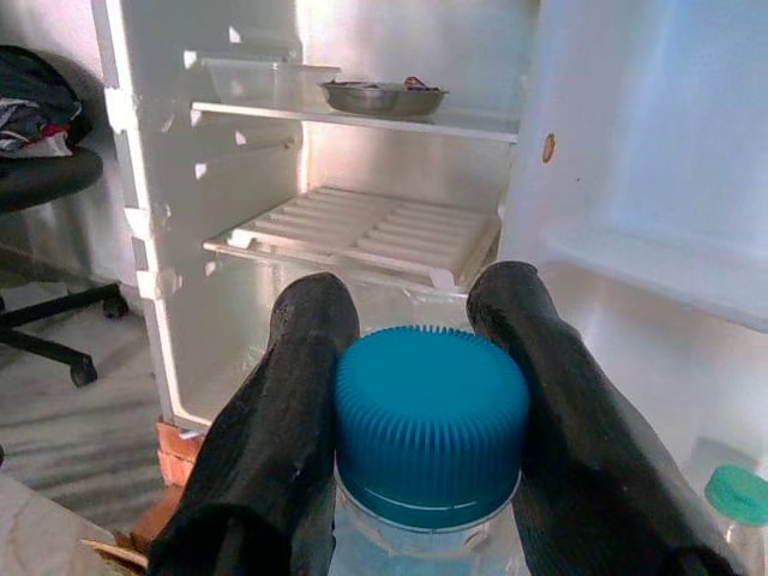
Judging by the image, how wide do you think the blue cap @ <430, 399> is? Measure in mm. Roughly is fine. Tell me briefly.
Somewhere near 26 millimetres.
